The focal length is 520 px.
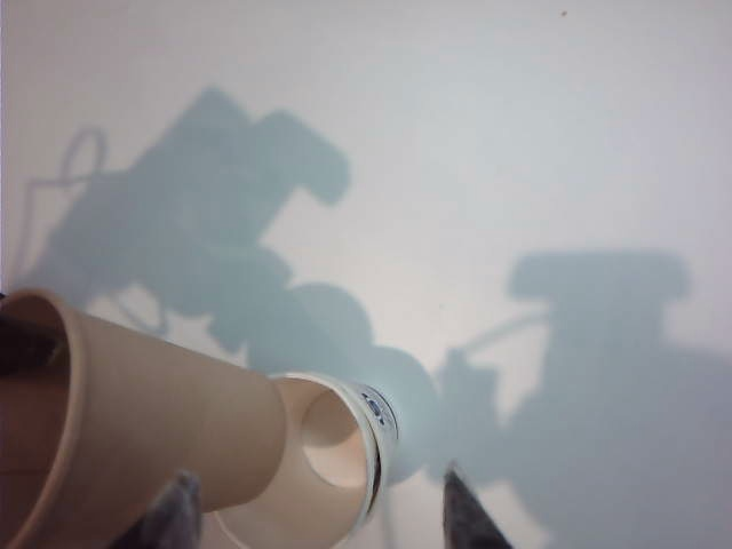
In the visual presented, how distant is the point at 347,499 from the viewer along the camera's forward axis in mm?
285

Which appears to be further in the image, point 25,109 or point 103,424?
point 25,109

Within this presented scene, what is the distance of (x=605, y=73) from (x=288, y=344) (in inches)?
9.94

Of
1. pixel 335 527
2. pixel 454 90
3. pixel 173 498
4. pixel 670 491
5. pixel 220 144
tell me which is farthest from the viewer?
pixel 220 144

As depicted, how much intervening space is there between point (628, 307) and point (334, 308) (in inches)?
6.70

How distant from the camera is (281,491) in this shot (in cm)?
27.0

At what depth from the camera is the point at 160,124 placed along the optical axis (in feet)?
1.236

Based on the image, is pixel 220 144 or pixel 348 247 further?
pixel 220 144

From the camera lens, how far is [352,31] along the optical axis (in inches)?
13.78

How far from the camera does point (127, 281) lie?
0.366m

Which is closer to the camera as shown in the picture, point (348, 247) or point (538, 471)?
point (538, 471)

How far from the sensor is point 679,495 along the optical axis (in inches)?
10.70

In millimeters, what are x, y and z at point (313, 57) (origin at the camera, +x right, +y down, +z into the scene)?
(-40, -146, 355)

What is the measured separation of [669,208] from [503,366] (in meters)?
0.127

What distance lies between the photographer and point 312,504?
27.1 centimetres

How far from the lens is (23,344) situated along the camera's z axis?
16.9 centimetres

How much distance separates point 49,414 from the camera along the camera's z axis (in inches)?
7.06

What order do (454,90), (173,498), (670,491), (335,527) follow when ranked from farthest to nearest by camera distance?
(454,90) > (670,491) > (335,527) > (173,498)

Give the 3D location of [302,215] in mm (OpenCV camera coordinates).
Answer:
(-46, -38, 342)

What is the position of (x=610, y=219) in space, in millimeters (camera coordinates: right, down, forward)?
(135, -31, 297)

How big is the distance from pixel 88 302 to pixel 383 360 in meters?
0.218

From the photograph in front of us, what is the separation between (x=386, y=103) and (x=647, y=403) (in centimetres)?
23.5

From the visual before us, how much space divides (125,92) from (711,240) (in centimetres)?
39.9
